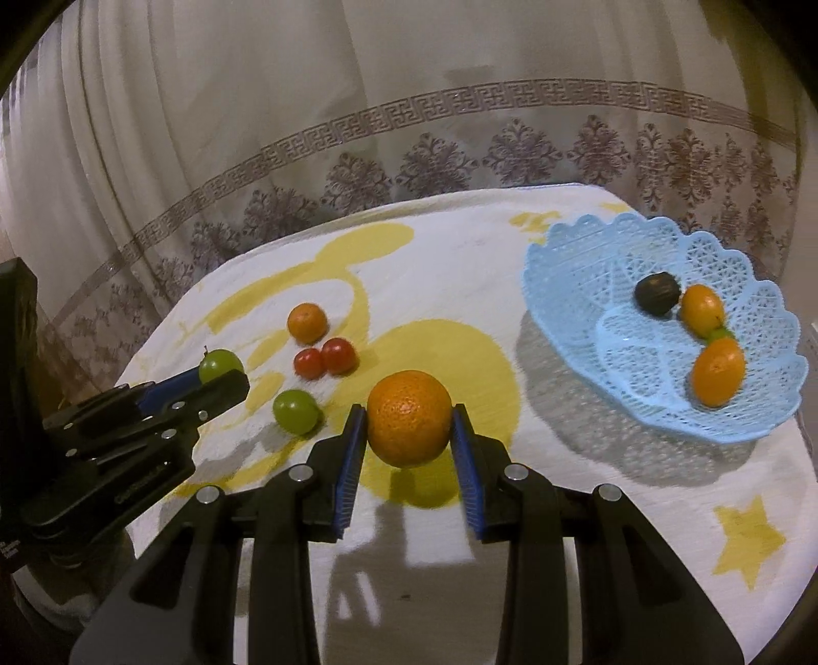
**Quick check: how far is the orange at column 407, row 405 from the light blue lattice basket at column 581, row 280?**
7.4 inches

**Which has the larger distance to the camera, the light blue lattice basket at column 581, row 280 or the orange at column 407, row 405?**
the light blue lattice basket

**the depth at the dark fruit at column 657, row 294?**
7.0 inches

**2.8 inches: is the orange at column 407, row 405 wider than that?**
nope

